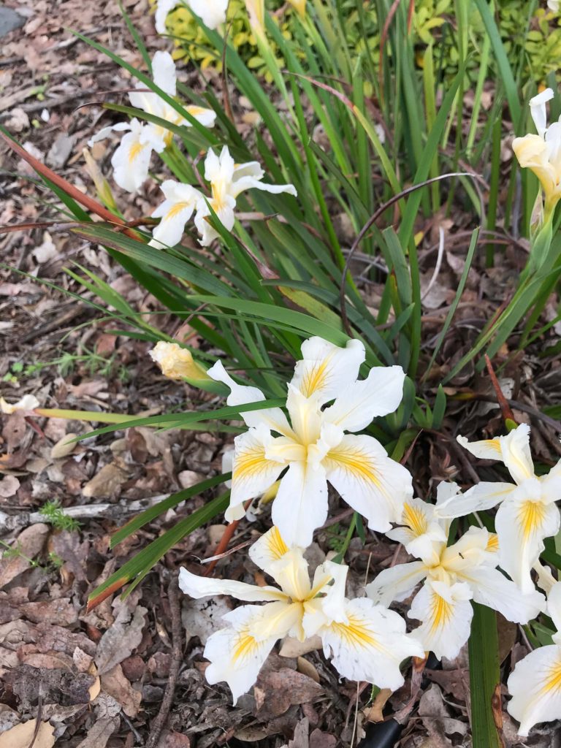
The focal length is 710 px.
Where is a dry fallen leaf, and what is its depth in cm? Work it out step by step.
Position in the image: (120, 638)
Edges: (98, 672), (142, 605)
Size in the image = √((142 − 98)² + (672 − 605)²) = 80 px
Physical size ≈ 3.8 cm
Distance = focal length × physical size / size in the image = 710 × 3.8 / 80 = 33.7 cm
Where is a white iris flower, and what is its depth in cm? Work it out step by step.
Position in the image: (300, 619)
Edges: (181, 587), (421, 648)
Size in the image = √((421 − 181)² + (648 − 587)²) = 248 px
Physical size ≈ 8.9 cm
Distance = focal length × physical size / size in the image = 710 × 8.9 / 248 = 25.5 cm
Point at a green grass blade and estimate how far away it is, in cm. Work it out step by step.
Position in the image: (156, 550)
Edges: (88, 603), (228, 494)
Size in the image = √((228 − 88)² + (603 − 494)²) = 177 px
Physical size ≈ 7.4 cm
Distance = focal length × physical size / size in the image = 710 × 7.4 / 177 = 29.7 cm
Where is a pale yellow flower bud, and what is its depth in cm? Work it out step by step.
Position in the image: (177, 362)
Edges: (153, 348), (210, 379)
Size in the image = √((210 − 153)² + (379 − 348)²) = 65 px
Physical size ≈ 2.6 cm
Distance = focal length × physical size / size in the image = 710 × 2.6 / 65 = 28.4 cm
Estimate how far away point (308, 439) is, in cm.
26.3
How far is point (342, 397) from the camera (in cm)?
25.7
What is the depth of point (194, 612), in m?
0.353
